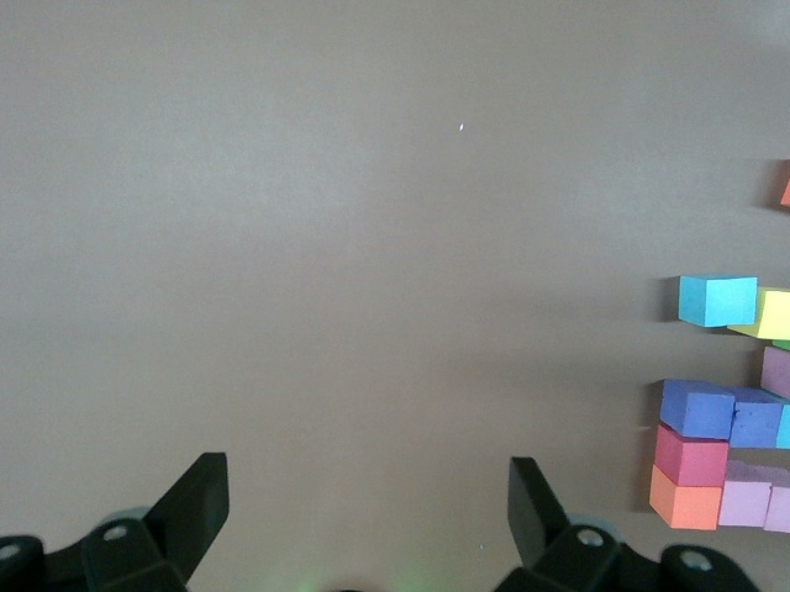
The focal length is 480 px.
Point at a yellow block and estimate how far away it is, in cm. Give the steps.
Pixel: (772, 326)
Edge pixels: (759, 289), (759, 337)
Span in the image = 337 − 289 = 48 px
Real span ≈ 6.1 cm
Depth = focal length × real span / span in the image = 480 × 6.1 / 48 = 61.0 cm
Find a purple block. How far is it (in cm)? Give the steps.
Pixel: (747, 484)
Edge pixels: (742, 525), (750, 466)
Span in the image = √((750 − 742)² + (525 − 466)²) = 60 px
Real span ≈ 7.9 cm
Depth = focal length × real span / span in the image = 480 × 7.9 / 60 = 63.2 cm
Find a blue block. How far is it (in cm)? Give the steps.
Pixel: (714, 301)
Edge pixels: (718, 275), (718, 326)
Span in the image = 326 − 275 = 51 px
Real span ≈ 6.3 cm
Depth = focal length × real span / span in the image = 480 × 6.3 / 51 = 59.3 cm
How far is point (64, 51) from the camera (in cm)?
61.0
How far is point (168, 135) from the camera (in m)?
0.623
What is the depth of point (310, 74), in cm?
60.8
